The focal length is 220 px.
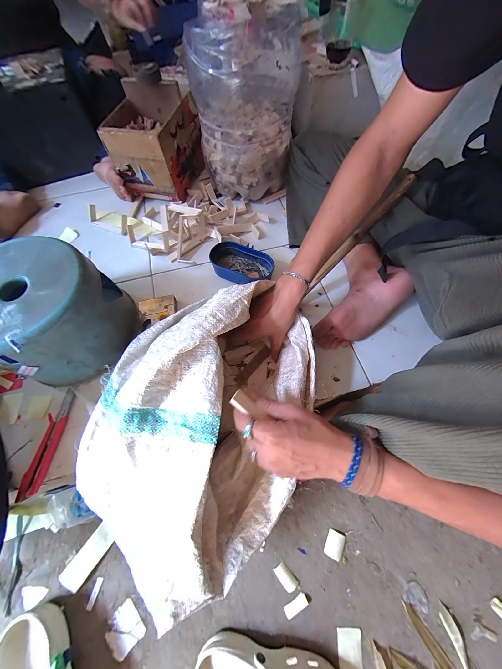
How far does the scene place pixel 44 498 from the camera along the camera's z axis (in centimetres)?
46.0

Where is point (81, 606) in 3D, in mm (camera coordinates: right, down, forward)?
(-298, 480, 395)

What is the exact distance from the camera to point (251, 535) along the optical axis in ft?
1.095

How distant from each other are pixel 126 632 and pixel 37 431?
390 millimetres

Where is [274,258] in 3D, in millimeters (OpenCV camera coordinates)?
(62, -200, 588)

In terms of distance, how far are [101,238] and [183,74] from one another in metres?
0.556

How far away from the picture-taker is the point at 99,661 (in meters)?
0.379

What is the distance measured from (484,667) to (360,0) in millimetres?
1339

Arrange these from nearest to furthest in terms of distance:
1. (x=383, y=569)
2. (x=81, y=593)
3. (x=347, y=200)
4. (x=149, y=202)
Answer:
(x=347, y=200)
(x=81, y=593)
(x=383, y=569)
(x=149, y=202)

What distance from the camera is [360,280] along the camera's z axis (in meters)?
0.494

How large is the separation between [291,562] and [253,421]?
0.384 metres

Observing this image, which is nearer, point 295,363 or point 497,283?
point 497,283

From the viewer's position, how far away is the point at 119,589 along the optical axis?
415 mm

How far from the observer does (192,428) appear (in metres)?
0.277

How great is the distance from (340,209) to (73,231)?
2.240 feet

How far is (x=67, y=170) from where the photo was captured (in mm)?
700

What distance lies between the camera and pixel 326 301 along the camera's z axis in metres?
0.528

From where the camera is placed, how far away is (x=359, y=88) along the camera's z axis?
60.2 centimetres

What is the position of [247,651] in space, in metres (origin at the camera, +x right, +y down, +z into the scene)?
(-0.006, 0.533, 0.377)

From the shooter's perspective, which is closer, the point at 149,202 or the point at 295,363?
the point at 295,363

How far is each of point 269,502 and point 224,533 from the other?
0.361ft

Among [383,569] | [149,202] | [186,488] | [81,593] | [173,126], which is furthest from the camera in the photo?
[149,202]
